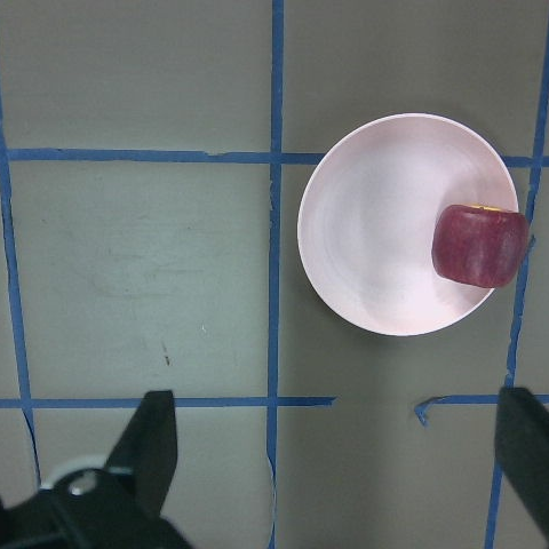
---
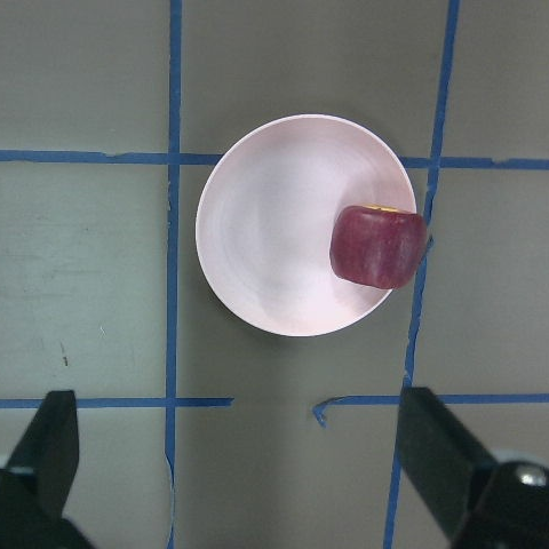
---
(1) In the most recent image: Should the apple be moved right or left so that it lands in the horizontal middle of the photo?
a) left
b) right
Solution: a) left
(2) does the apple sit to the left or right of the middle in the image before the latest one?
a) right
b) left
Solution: a) right
